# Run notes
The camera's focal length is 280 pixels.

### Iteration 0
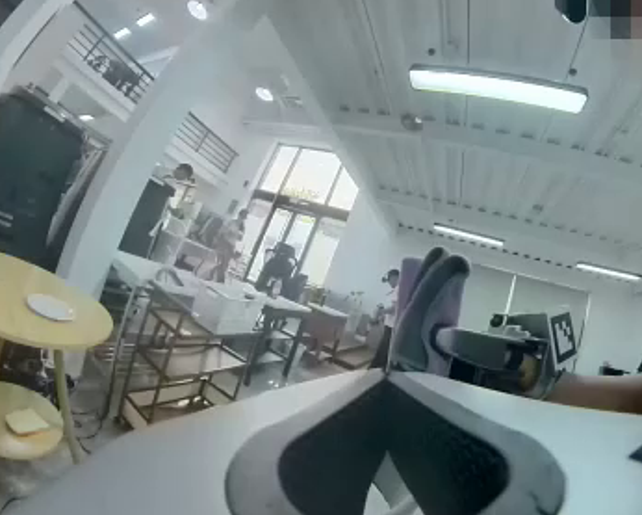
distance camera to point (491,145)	200 centimeters
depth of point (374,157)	343 centimeters
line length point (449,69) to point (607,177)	170 centimeters
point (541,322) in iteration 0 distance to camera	22 centimeters

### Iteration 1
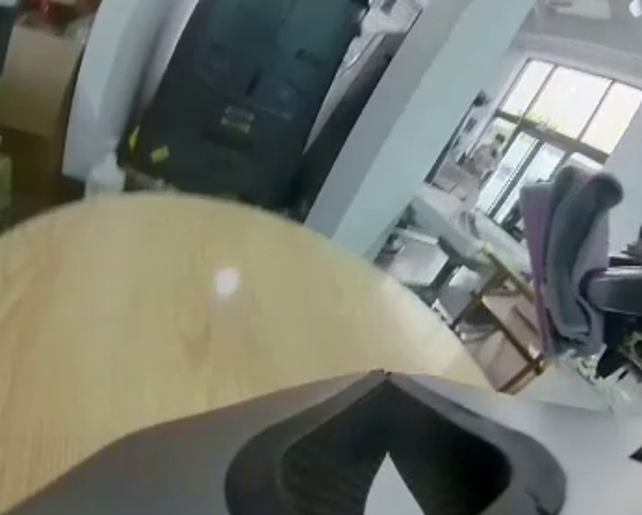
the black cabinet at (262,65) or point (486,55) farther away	the black cabinet at (262,65)
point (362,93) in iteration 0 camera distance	236 centimeters
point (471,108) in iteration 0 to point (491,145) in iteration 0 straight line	37 centimeters
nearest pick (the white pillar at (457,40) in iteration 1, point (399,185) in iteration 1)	the white pillar at (457,40) in iteration 1
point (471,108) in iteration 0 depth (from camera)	188 centimeters
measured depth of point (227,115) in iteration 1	86 centimeters
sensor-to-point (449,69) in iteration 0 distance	134 centimeters
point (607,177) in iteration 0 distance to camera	150 centimeters
